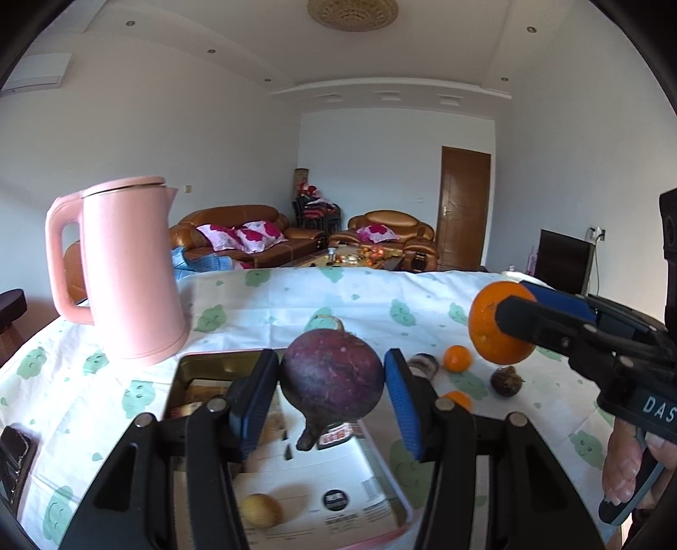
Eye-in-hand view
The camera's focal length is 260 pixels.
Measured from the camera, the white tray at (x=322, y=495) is 6 inches away.
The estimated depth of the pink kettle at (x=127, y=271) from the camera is 9 inches.
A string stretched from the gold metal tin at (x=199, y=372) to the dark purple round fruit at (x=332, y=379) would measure 8 inches.
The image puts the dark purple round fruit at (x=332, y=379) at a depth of 4 inches.
